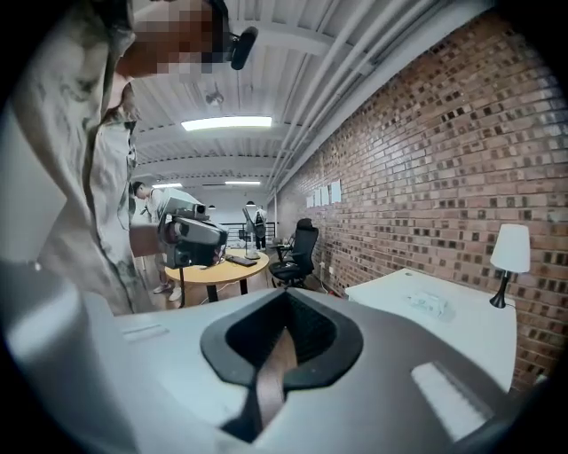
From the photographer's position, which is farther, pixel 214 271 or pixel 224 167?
pixel 224 167

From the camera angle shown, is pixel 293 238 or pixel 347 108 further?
pixel 293 238

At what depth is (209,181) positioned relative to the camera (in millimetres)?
4240

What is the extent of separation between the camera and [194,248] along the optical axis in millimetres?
225

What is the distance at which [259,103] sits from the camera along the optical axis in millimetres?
1642

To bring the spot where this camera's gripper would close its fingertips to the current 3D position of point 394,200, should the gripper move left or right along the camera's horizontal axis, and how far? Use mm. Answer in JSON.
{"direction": "right", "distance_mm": 859}

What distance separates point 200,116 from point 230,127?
1.944 feet

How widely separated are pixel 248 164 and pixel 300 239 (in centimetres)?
288.4

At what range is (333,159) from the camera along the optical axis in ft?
5.543

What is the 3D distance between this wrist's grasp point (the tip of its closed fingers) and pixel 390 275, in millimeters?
976

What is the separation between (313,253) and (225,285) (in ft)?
5.423

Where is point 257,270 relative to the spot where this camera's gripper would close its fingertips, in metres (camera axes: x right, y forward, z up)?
(-0.216, 0.883, -0.302)

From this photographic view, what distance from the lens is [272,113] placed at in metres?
1.891

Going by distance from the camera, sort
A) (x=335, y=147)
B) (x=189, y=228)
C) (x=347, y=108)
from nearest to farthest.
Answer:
1. (x=189, y=228)
2. (x=347, y=108)
3. (x=335, y=147)

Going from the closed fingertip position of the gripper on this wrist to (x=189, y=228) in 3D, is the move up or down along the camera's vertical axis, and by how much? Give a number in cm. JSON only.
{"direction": "up", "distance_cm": 4.6}

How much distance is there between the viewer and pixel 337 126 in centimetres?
148.8

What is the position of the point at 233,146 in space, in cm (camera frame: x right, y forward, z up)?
(-133.4, 297.5, 195.3)

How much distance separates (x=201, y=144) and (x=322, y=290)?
4.021 meters

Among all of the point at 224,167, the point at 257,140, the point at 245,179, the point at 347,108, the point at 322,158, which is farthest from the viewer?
the point at 245,179

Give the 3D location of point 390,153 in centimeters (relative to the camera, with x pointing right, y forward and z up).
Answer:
(84.6, 86.3, 57.7)

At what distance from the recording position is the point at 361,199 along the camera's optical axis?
1.249 m

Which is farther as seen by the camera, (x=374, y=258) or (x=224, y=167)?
(x=224, y=167)

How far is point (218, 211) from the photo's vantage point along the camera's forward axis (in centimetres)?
441.5

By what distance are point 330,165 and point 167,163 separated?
176.45 inches

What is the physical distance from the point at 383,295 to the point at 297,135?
2.351 m

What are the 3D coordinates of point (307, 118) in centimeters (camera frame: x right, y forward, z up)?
(28.2, 153.6, 144.2)

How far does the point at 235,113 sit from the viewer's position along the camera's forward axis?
5.997 ft
